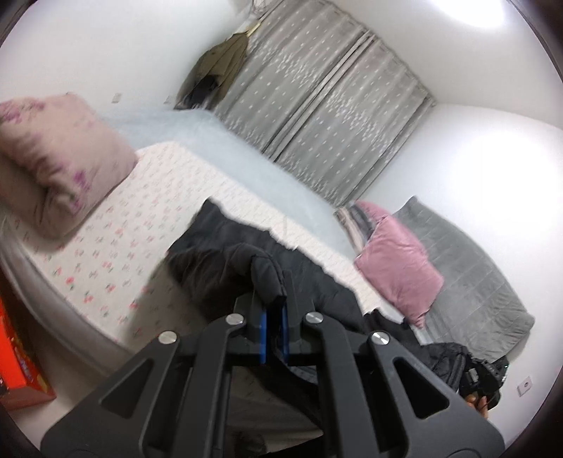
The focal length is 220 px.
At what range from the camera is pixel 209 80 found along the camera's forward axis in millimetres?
1952

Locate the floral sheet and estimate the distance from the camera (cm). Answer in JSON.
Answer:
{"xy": [116, 240], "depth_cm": 31.6}

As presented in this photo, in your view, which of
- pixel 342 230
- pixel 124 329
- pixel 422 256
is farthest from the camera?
pixel 342 230

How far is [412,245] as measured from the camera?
1.030 meters

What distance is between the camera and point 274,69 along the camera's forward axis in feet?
6.911

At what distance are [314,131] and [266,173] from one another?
1.540m

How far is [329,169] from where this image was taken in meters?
2.780

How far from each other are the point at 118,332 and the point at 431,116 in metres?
3.770

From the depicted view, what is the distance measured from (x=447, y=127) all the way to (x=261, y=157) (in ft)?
8.278

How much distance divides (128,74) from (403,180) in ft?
10.137

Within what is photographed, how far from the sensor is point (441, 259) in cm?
124.1

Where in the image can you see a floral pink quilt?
(56, 159)

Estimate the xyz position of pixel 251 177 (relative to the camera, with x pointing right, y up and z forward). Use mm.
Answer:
(-118, 244, 1112)

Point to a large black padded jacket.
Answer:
(225,247)

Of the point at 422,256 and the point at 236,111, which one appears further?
the point at 236,111

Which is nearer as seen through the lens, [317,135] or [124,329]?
[124,329]

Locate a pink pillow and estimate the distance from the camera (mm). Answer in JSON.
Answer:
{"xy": [398, 261], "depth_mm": 979}

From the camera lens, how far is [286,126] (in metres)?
2.476

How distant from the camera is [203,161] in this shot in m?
0.852

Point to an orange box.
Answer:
(21, 359)

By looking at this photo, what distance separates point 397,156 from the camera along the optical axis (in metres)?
2.690

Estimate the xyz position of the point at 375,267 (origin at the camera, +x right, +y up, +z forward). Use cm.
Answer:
(51.9, -22.6, 100.3)
